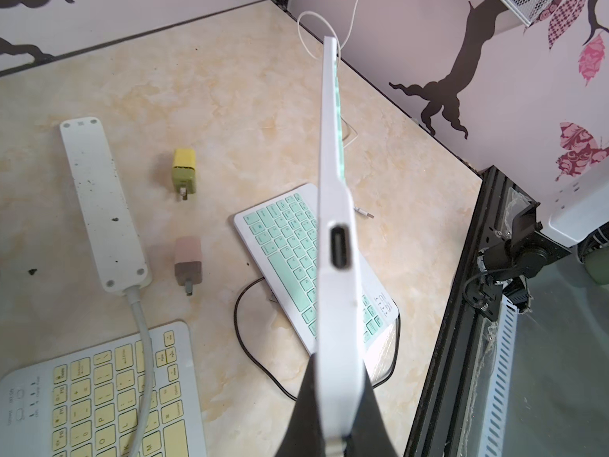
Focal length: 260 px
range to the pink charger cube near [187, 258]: 31 cm
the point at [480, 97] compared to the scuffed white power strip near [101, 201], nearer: the scuffed white power strip near [101, 201]
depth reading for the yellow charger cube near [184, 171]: 36 cm
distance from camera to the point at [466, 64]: 57 cm
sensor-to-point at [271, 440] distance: 30 cm
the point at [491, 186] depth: 61 cm
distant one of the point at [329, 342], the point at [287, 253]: the point at [287, 253]
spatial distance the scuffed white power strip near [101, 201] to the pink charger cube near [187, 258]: 12 cm
